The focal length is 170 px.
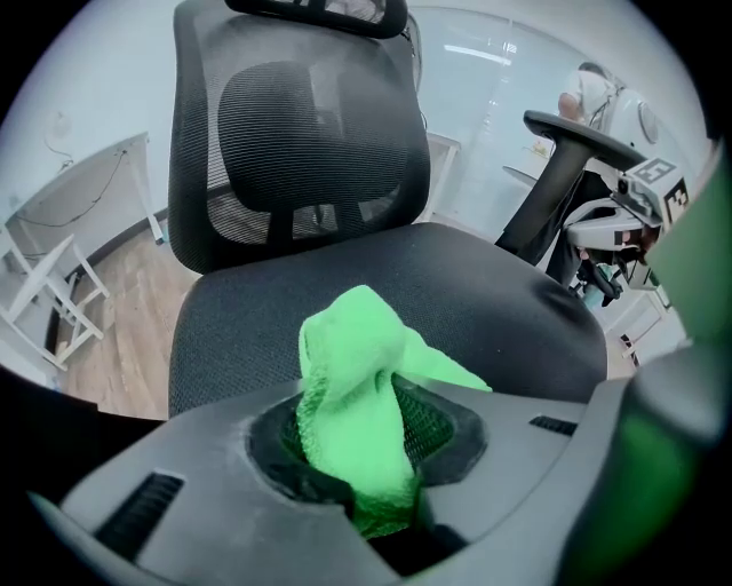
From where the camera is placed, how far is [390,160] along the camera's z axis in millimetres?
298

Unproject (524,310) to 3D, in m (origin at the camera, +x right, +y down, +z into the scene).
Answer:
(0.214, 0.028, 0.181)

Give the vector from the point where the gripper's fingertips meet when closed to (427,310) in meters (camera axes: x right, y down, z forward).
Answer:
(0.060, -0.031, 0.071)

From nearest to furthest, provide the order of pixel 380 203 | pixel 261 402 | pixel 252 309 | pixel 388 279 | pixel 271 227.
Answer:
pixel 261 402 → pixel 252 309 → pixel 388 279 → pixel 271 227 → pixel 380 203

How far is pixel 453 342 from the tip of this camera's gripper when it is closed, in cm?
9.0

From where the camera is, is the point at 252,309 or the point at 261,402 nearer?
the point at 261,402

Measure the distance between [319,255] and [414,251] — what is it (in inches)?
5.93

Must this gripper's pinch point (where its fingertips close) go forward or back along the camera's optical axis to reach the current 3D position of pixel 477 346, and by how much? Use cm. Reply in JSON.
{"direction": "forward", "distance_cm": 4.1}

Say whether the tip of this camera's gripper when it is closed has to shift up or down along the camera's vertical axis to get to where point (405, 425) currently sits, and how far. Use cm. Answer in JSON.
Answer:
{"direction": "down", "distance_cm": 3.6}

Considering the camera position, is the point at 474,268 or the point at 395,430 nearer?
the point at 395,430

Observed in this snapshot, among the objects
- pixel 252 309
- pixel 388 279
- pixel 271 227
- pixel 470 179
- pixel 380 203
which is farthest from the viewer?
pixel 470 179

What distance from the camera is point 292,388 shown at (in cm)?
8.2

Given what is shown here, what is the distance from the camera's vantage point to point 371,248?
0.870 ft

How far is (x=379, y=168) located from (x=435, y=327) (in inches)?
12.16

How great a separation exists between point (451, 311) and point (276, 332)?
0.589 ft

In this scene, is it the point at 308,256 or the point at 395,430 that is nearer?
the point at 395,430

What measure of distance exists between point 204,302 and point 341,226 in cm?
27.5

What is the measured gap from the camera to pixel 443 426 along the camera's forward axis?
65mm

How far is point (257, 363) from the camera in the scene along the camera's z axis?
11.1cm

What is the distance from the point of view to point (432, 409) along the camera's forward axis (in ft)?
0.232

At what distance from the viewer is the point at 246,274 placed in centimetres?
18.6

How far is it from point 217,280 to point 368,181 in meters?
0.304

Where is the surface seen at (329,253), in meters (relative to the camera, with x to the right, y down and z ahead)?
(-0.050, -0.053, 0.243)

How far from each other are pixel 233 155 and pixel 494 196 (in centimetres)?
226.2

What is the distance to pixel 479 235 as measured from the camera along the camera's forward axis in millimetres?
1836

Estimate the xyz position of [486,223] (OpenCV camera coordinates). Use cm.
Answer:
(144.3, -78.3, 171.9)

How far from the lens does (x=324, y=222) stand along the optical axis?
316 millimetres
